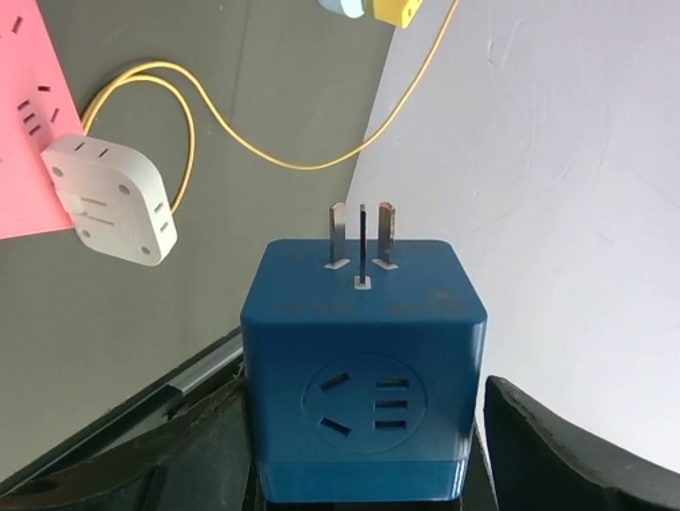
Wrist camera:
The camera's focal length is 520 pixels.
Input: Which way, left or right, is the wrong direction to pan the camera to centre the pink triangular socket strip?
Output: right
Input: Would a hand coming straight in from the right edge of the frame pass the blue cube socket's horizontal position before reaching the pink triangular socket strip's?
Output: yes
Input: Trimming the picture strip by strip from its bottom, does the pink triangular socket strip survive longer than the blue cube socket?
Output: yes
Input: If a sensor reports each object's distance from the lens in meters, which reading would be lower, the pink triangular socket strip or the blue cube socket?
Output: the blue cube socket
